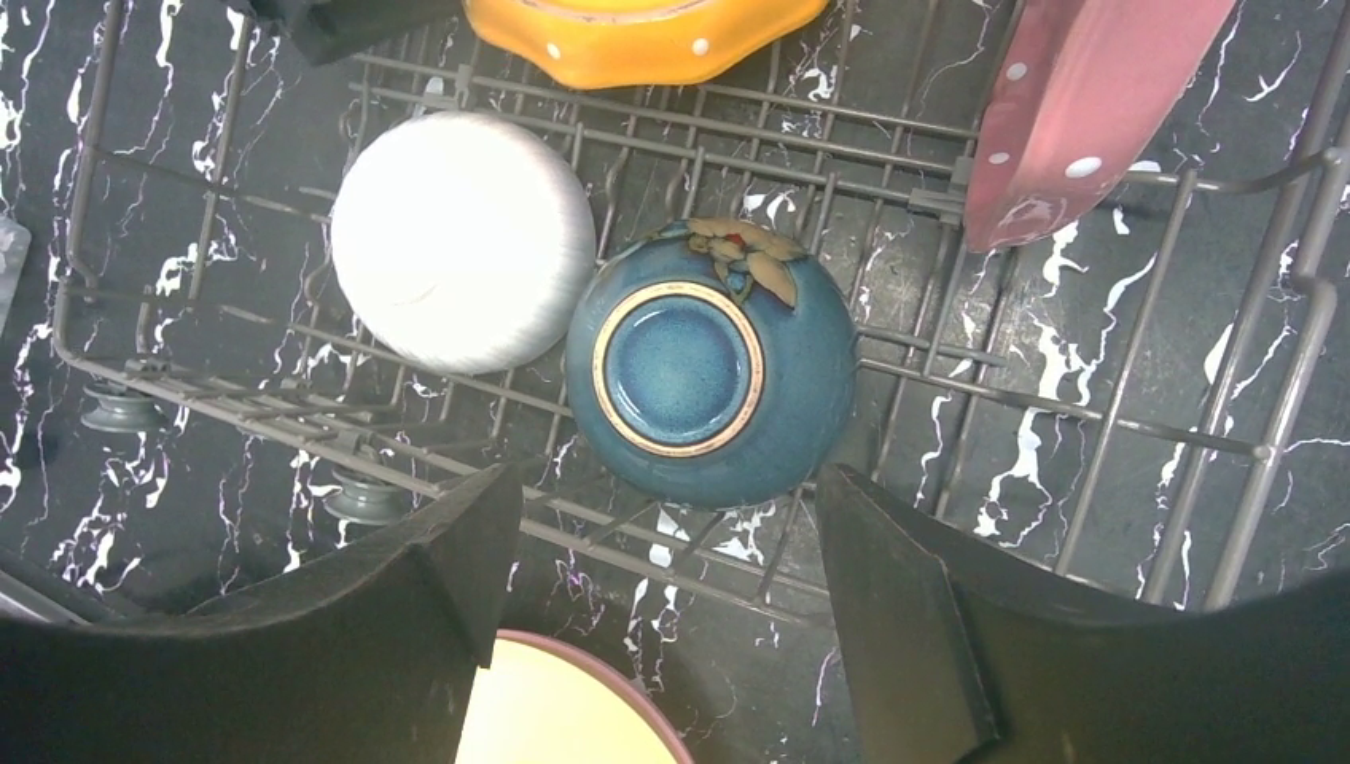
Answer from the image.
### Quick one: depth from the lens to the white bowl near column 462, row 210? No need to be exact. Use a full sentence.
The camera is separated from the white bowl near column 462, row 210 by 262 mm.

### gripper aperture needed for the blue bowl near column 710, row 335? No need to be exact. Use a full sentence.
The real-world width of the blue bowl near column 710, row 335 is close to 105 mm.

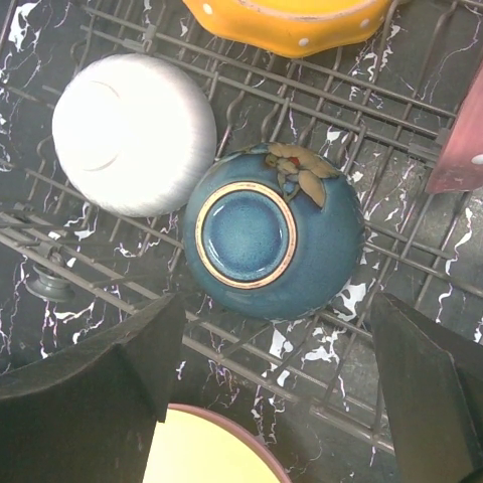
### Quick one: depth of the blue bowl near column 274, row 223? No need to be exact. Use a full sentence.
The camera is separated from the blue bowl near column 274, row 223 by 227 mm.

